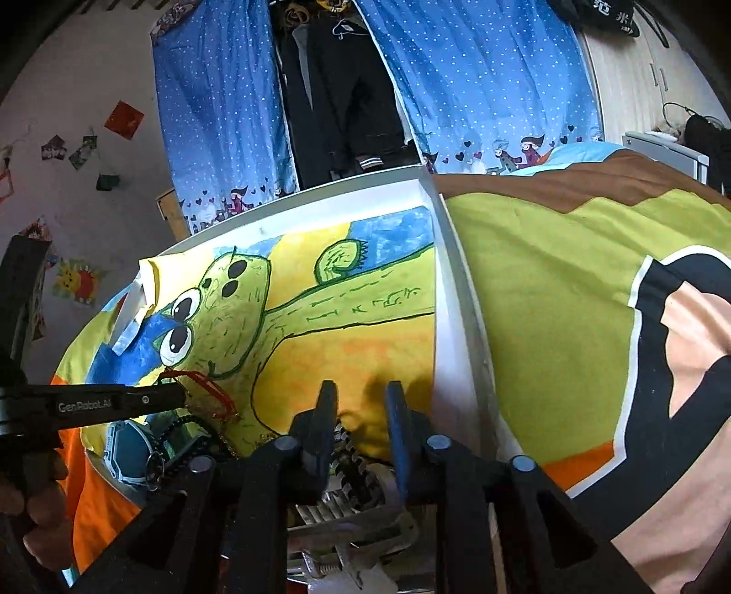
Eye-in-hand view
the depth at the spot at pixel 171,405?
That's 15.2 cm.
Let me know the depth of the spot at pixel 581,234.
Estimated at 15.1 cm.
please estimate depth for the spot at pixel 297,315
Its depth is about 18.6 cm.
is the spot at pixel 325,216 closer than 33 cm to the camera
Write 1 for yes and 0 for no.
1
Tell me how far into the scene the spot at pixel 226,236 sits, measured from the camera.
The camera is 25.1 cm from the spot at pixel 226,236.
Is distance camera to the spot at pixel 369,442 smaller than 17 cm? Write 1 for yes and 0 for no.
1
